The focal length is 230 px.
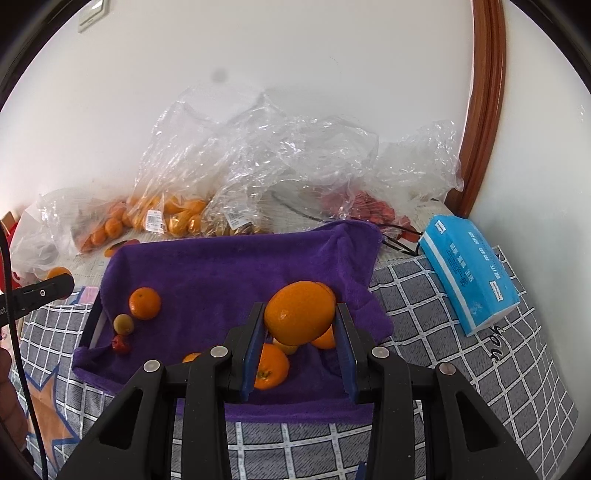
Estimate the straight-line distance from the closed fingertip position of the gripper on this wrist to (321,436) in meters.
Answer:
0.125

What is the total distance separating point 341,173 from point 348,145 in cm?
4.1

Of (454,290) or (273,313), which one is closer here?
(273,313)

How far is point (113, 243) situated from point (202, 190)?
214mm

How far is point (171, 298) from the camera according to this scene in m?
0.246

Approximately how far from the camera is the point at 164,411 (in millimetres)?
49

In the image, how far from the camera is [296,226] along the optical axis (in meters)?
0.321

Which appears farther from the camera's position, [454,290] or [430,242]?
[430,242]

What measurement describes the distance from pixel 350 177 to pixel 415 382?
0.771 feet

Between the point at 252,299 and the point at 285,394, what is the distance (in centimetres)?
11.3

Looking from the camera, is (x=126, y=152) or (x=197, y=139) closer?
(x=197, y=139)

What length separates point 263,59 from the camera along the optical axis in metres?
0.264

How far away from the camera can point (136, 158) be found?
1.105ft

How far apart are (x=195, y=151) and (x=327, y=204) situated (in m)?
0.224

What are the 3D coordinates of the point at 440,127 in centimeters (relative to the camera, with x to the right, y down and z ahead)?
(23.9, -21.1, 28.9)

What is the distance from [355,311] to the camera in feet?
0.676

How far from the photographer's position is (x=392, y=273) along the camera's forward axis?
0.894ft

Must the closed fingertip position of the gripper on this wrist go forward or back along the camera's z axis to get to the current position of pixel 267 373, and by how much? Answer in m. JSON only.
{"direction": "forward", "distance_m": 0.032}

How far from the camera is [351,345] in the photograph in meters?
0.080

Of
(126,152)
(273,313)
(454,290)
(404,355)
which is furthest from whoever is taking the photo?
(126,152)

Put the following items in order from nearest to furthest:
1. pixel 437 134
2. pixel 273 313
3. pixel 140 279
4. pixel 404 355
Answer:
pixel 273 313, pixel 404 355, pixel 140 279, pixel 437 134

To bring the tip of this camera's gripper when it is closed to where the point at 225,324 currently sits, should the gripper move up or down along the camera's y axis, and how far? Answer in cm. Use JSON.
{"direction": "down", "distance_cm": 4.2}

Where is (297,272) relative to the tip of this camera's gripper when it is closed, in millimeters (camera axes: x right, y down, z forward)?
(-4, -11, 144)

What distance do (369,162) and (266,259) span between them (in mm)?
174

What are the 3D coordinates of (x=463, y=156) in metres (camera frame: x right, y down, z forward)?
(0.370, -0.215, 0.383)

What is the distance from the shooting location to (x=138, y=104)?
26.9cm

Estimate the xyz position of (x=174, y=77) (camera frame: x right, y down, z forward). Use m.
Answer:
(-0.213, -0.295, 0.256)
